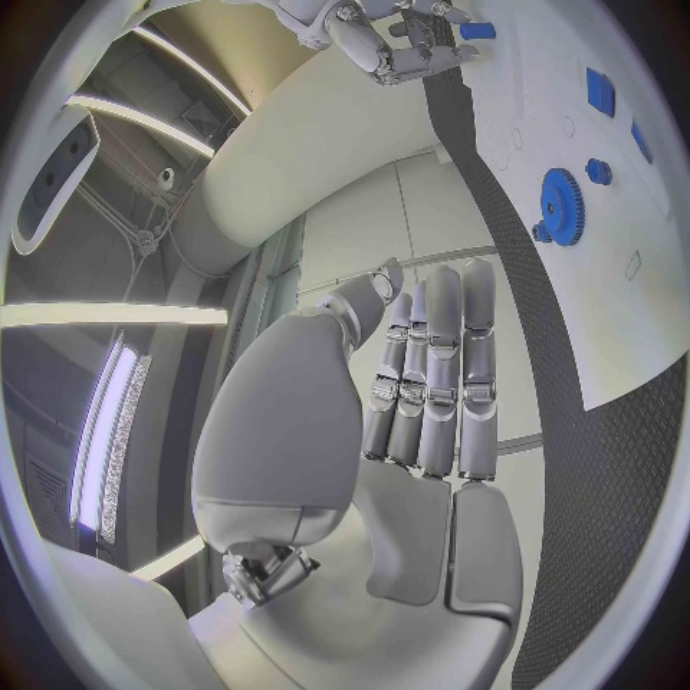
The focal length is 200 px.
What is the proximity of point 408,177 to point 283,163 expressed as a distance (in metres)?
0.929

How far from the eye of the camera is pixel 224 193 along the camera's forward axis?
3.662 feet

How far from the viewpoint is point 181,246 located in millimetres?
1319

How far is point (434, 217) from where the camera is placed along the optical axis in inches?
42.84

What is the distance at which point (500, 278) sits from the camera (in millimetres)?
854

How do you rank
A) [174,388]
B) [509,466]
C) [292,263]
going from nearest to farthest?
1. [509,466]
2. [174,388]
3. [292,263]

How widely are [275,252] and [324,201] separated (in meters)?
0.847

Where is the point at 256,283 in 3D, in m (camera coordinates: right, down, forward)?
(-0.969, -0.528, 1.885)

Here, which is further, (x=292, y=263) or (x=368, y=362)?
(x=292, y=263)

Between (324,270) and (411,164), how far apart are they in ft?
3.393

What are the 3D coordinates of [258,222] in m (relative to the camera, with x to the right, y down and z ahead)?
(-0.737, -0.809, 1.369)

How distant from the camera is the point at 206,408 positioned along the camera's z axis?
1.220 m

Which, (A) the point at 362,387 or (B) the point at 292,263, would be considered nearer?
(A) the point at 362,387

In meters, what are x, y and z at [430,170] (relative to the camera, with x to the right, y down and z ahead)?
(0.631, -1.092, 1.206)

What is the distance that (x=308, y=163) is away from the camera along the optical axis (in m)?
1.048

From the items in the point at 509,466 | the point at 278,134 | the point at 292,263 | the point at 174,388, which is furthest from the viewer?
the point at 292,263

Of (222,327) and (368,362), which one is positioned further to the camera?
(222,327)

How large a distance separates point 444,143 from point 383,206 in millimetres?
933

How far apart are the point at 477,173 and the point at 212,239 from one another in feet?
6.074

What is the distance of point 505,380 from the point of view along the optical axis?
0.735 meters

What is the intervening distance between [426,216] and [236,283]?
174.3cm

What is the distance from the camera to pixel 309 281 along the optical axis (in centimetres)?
136.7

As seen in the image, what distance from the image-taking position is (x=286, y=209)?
133.4 cm
